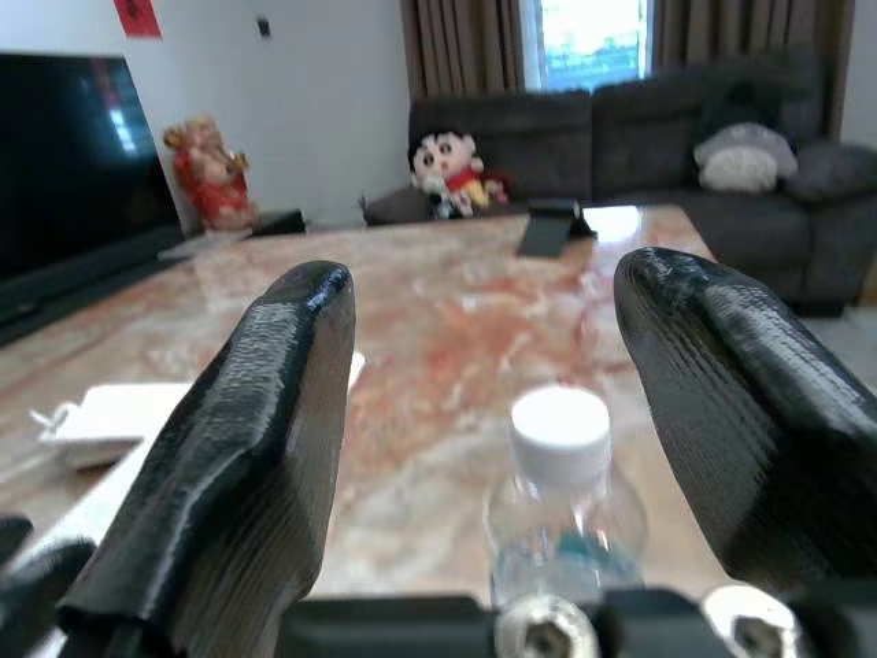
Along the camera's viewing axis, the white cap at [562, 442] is 16.1 cm out.
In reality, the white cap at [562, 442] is 2.9 cm wide.
